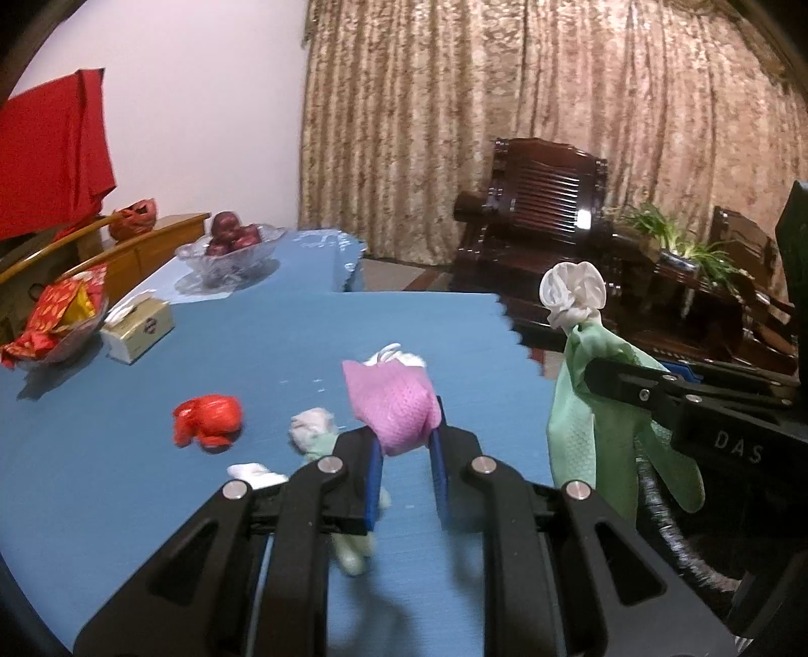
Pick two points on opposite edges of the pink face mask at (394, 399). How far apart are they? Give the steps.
Physical span ~ 3.0 cm
Edge pixels: (354, 414), (432, 386)
Span in pixels = sqrt((432 - 354)**2 + (414 - 386)**2) = 83 px
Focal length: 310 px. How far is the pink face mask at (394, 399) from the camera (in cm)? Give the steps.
Depth = focal length * physical span / span in pixels = 310 * 3.0 / 83 = 11.2 cm
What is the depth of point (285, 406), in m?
0.31
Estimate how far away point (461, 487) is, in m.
0.07
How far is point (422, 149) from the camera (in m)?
1.91
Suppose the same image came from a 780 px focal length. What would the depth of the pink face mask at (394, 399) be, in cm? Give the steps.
Depth = focal length * physical span / span in pixels = 780 * 3.0 / 83 = 28.2 cm
